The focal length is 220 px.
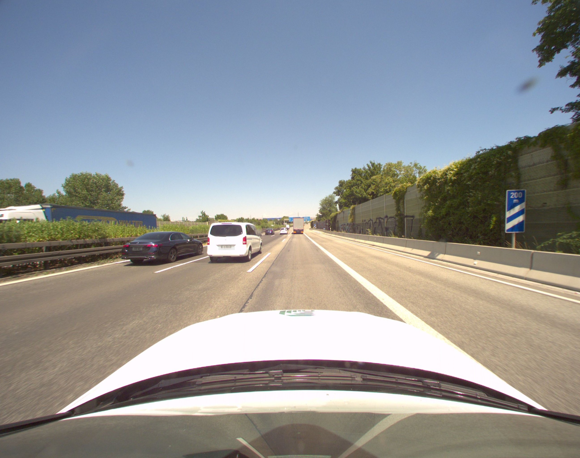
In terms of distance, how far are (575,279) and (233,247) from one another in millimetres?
9473

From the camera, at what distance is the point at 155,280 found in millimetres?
6577

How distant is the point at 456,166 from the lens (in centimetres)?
1116

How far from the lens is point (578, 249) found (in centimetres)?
593

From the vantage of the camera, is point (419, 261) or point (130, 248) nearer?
point (130, 248)

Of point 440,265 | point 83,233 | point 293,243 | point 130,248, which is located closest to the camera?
point 130,248

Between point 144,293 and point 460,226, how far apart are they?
43.7ft

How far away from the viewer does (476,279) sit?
20.1 feet

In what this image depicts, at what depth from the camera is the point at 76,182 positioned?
41955mm

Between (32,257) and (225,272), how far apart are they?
6.99 meters

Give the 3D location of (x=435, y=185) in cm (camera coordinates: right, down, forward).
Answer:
(868, -256, 1330)

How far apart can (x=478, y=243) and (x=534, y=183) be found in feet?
9.43

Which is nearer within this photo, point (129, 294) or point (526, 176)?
point (129, 294)

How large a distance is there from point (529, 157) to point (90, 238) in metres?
18.8

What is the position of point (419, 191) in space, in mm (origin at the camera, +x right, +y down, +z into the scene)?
(8187, -2347, 14193)

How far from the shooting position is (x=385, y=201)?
68.9 ft

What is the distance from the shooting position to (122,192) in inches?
1787

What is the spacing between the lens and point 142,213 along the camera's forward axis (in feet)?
95.9

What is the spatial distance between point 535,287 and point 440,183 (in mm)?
8933

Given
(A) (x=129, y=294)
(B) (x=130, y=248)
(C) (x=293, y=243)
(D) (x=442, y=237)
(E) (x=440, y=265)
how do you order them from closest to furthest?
(A) (x=129, y=294) → (B) (x=130, y=248) → (E) (x=440, y=265) → (D) (x=442, y=237) → (C) (x=293, y=243)

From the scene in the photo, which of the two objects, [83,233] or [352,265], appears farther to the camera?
[83,233]

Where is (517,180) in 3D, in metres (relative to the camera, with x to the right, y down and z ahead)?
(8.68, -1.81, 8.44)

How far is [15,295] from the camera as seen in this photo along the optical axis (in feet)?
17.3
